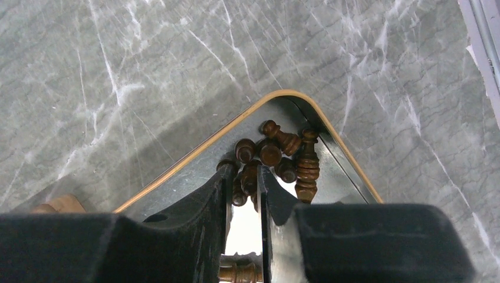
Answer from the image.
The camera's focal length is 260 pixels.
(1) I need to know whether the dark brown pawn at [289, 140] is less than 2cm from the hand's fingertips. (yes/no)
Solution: No.
